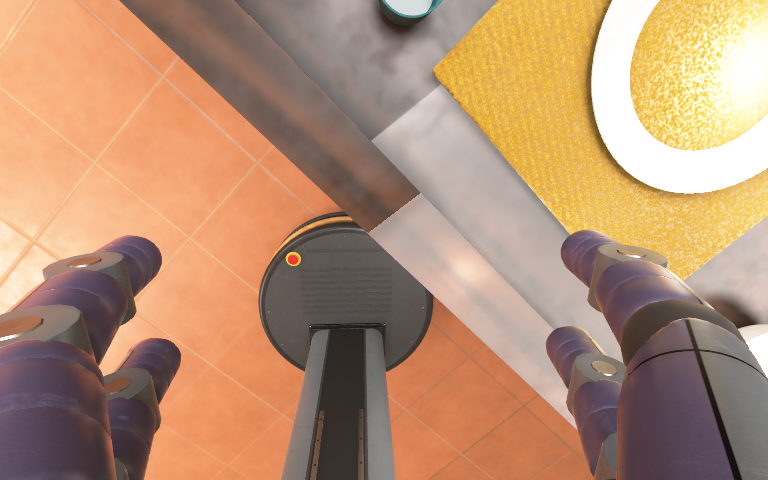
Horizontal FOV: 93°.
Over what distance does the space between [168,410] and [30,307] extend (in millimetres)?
1926

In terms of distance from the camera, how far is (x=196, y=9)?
364 mm

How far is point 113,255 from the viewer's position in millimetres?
115

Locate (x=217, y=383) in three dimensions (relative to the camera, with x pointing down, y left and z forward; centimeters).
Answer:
(62.6, 72.7, 159.7)

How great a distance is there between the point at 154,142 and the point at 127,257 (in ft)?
4.618

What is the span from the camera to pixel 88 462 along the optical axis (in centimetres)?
4.9

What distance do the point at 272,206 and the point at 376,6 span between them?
107.3 cm

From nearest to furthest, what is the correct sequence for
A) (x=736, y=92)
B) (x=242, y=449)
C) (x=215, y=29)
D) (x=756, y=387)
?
(x=756, y=387)
(x=215, y=29)
(x=736, y=92)
(x=242, y=449)

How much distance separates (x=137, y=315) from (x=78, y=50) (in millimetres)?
963

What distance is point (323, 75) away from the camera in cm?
40.7

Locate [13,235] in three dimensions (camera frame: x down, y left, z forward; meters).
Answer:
(-0.017, 1.368, 1.351)

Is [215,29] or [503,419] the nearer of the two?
[215,29]

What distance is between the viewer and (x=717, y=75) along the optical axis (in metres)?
0.420

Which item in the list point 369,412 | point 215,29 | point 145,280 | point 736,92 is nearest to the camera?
point 145,280

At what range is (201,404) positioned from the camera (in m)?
1.626

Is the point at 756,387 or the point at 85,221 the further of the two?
the point at 85,221

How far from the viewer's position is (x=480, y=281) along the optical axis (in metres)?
0.475

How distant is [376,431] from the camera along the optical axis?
0.828m

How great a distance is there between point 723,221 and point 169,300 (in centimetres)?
165.6

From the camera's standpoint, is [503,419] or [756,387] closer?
[756,387]

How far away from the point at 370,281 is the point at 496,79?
0.874 m

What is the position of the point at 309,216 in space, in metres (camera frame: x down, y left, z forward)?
(-0.089, 0.284, 1.393)

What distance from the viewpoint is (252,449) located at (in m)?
1.720
